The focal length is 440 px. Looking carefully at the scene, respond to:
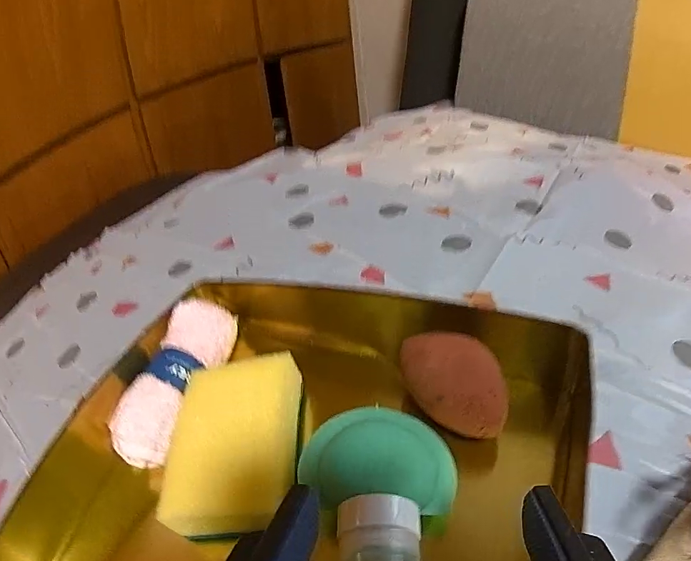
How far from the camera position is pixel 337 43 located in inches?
50.89

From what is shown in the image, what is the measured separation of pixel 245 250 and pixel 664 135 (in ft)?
2.543

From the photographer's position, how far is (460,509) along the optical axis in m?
0.190

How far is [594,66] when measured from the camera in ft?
2.311

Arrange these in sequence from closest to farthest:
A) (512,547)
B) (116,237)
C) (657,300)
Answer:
(512,547), (657,300), (116,237)

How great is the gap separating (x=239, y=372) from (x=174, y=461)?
0.064 metres

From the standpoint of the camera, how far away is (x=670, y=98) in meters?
0.620

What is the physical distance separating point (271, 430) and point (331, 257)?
0.730ft

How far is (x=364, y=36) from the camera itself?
1320mm

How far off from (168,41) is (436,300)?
38.61 inches

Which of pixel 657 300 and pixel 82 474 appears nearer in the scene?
pixel 82 474

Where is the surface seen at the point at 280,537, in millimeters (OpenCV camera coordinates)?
(-16, 55, 85)

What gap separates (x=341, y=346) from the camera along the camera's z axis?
0.988 feet

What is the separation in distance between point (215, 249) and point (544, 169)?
1.332 ft

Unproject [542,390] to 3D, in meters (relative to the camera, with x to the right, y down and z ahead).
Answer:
(0.117, 0.063, 0.237)

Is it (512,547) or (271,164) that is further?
(271,164)

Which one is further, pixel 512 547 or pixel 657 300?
pixel 657 300

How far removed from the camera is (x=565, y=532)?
7.8 cm

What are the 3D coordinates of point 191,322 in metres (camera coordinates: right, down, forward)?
(-0.106, 0.025, 0.289)

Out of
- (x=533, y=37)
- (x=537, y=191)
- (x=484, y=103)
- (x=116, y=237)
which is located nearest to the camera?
(x=537, y=191)

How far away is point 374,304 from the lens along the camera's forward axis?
10.67 inches

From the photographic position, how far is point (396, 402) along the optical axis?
0.255 metres

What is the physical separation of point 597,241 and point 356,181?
29.8cm
